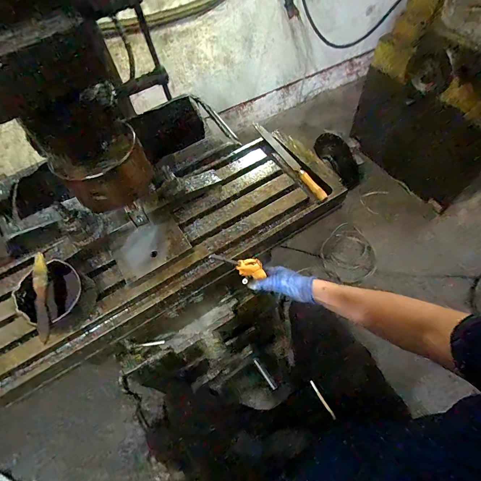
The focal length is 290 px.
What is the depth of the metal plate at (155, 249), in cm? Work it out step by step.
Edges: (115, 261), (178, 225)
Real span parallel to the image plane ≈ 13.4 cm
Span in pixels = √((178 − 115)² + (261 − 225)²) = 73 px
Distance from the camera = focal length × real span ÷ span in pixels = 290 × 13.4 ÷ 73 = 53.2 cm
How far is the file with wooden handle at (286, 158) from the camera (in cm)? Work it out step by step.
Edges: (257, 123), (324, 201)
Real span parallel to the image plane ≈ 22.6 cm
Span in pixels = √((324 − 257)² + (201 − 123)²) = 103 px
Distance from the camera = focal length × real span ÷ span in pixels = 290 × 22.6 ÷ 103 = 63.6 cm
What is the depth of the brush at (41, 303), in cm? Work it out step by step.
Edges: (39, 252), (43, 343)
Real span parallel to the image plane ≈ 14.3 cm
Span in pixels = √((43 − 39)² + (343 − 252)²) = 91 px
Distance from the camera = focal length × real span ÷ span in pixels = 290 × 14.3 ÷ 91 = 45.6 cm
